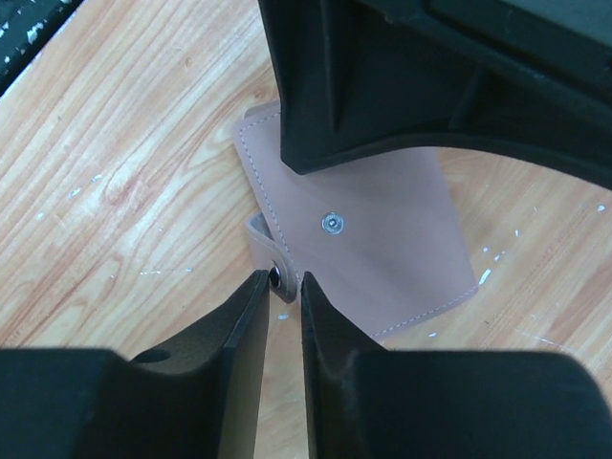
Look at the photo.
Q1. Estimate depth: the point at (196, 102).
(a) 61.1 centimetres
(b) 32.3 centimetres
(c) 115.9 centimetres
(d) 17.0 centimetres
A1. (d) 17.0 centimetres

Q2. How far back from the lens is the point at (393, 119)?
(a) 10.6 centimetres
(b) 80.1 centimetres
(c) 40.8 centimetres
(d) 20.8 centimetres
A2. (a) 10.6 centimetres

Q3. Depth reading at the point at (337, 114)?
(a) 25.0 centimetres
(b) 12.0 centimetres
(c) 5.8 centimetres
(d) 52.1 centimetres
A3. (b) 12.0 centimetres

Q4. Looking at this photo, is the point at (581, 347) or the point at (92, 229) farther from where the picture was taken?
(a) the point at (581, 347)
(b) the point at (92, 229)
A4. (a) the point at (581, 347)

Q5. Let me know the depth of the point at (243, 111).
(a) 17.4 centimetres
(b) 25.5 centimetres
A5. (a) 17.4 centimetres

